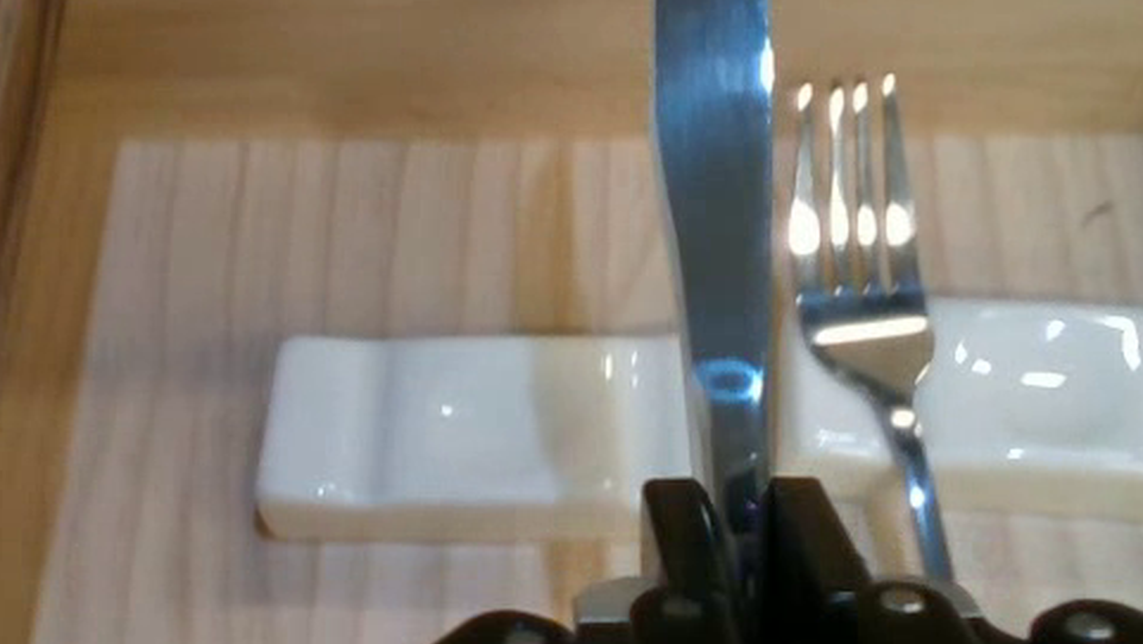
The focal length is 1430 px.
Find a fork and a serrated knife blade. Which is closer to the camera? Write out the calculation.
Fork: at (861, 300), depth ≈ 30.7 cm
Serrated knife blade: at (702, 27), depth ≈ 17.4 cm
Compare the depths: 17.4 < 30.7
Closer: serrated knife blade
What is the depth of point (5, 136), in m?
0.24
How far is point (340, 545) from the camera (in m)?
0.32
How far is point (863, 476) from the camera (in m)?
0.30
